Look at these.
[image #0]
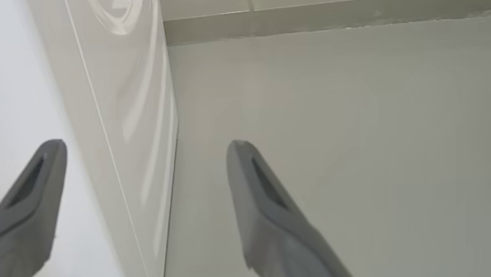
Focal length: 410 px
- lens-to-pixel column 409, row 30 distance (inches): 43.9
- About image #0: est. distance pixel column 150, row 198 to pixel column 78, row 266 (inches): 6.2
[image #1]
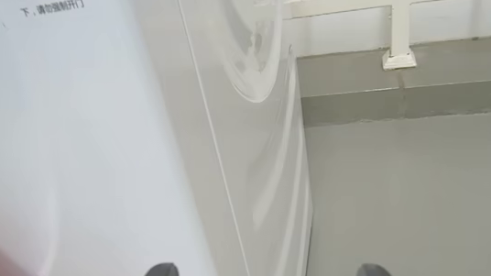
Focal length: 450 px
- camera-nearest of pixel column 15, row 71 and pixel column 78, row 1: pixel column 78, row 1
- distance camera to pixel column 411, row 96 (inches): 42.0
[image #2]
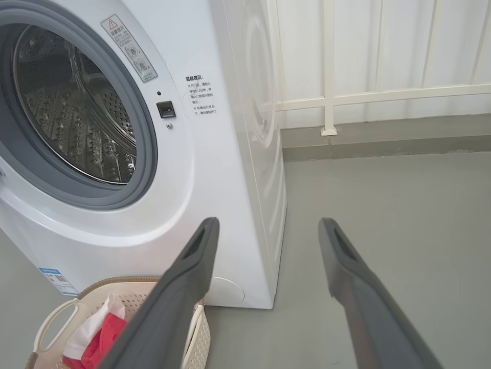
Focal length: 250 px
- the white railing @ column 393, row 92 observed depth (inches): 45.5
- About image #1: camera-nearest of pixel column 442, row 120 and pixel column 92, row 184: pixel column 92, row 184
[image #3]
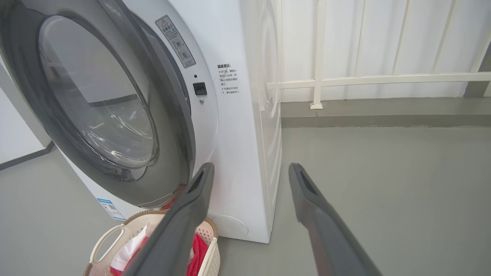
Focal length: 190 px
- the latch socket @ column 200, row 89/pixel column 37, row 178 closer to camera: latch socket @ column 200, row 89
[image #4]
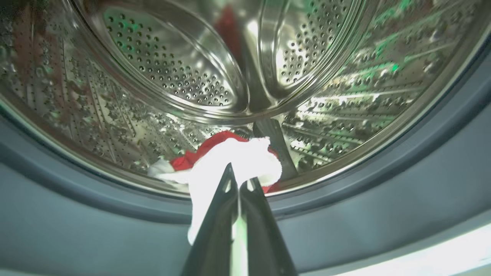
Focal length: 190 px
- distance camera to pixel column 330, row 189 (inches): 7.4
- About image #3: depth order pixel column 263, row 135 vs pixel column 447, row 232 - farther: pixel column 447, row 232
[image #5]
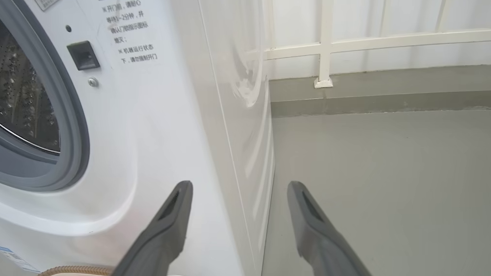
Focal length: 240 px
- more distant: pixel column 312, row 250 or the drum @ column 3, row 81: drum @ column 3, row 81
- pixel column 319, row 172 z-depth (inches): 29.8
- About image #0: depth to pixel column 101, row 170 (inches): 12.3
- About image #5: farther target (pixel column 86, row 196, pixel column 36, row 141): pixel column 36, row 141
